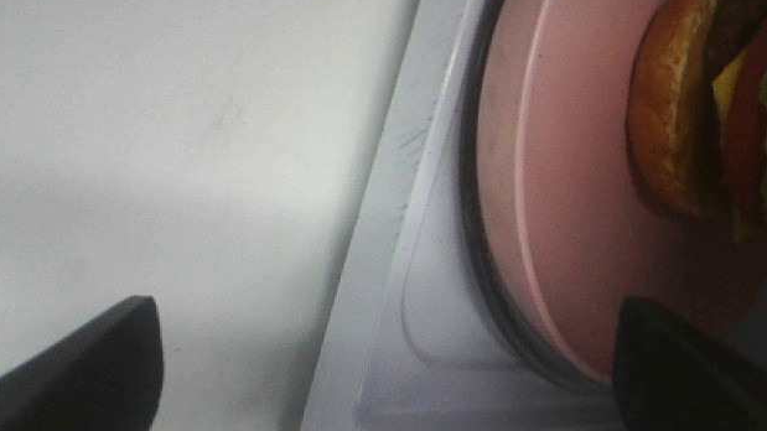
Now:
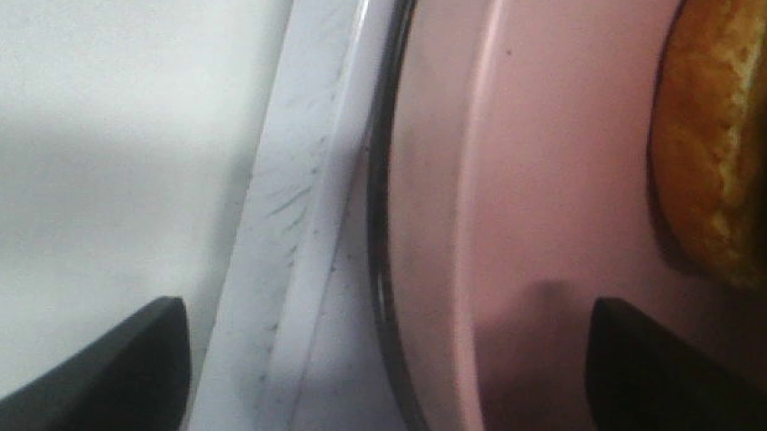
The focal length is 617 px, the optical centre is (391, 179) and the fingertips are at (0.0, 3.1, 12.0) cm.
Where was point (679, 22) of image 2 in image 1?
[644, 42]
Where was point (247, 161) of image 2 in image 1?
[380, 117]
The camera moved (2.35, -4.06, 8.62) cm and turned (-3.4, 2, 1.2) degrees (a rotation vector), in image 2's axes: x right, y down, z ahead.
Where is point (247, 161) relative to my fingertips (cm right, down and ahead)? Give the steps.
In image 1: (380, 117)
Lens distortion: small
Without the rotation = (380, 117) rotated by (3.4, -2, -1.2) degrees = (357, 80)
Parallax in x = 357 - 247 = 110 px
Pixels from centre = 357 - 391 = -34 px
Depth = (focal length × move right - pixels from centre × move ahead) / parallax = (617 × 2.35 - (-34) × 8.62) / 110 = (1449.95 - (-293.08)) / 110 = 1743.03 / 110 = 15.8 cm
Right of the camera = (x - centre x) × depth / focal length = (247 - 391) × 15.8 / 617 = -3.7 cm
Down from the camera = (y - centre y) × depth / focal length = (161 - 179) × 15.8 / 617 = -0.5 cm
From the fingertips = (right, down, depth) - fingertips = (-3.7, -0.5, 15.8) - (0.0, 3.1, 12.0) = (-3.7, -3.6, 3.8) cm
Between the fingers? no
